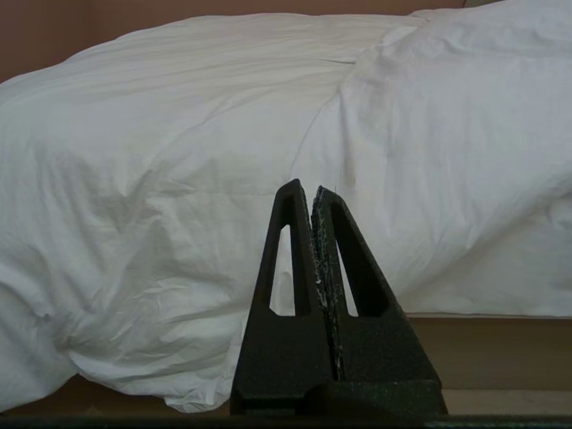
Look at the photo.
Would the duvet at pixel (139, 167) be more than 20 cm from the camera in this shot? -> Yes
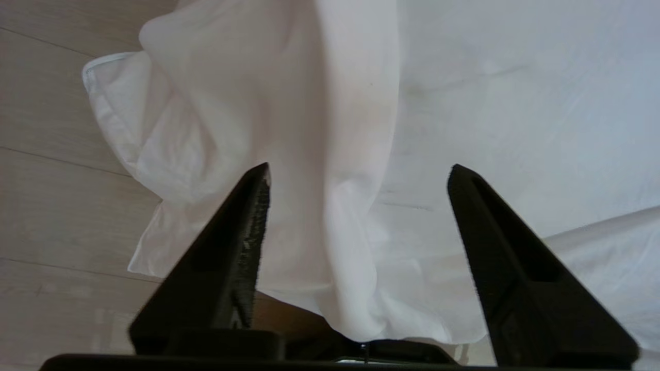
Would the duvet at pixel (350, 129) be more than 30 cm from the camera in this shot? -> No
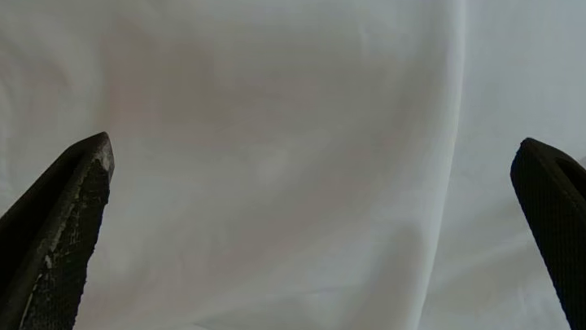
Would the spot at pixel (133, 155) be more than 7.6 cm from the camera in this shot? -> Yes
